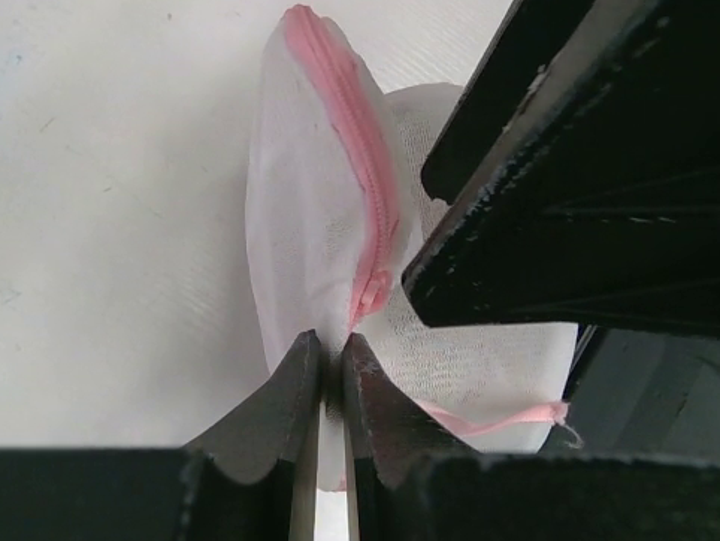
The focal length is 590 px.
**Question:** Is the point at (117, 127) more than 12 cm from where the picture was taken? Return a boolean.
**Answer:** True

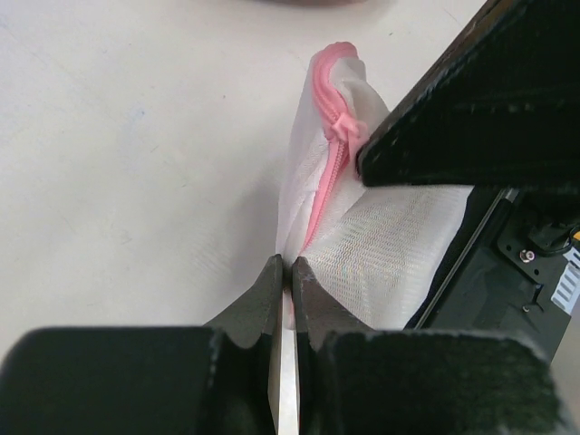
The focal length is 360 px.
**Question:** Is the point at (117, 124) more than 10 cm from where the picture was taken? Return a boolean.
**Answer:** True

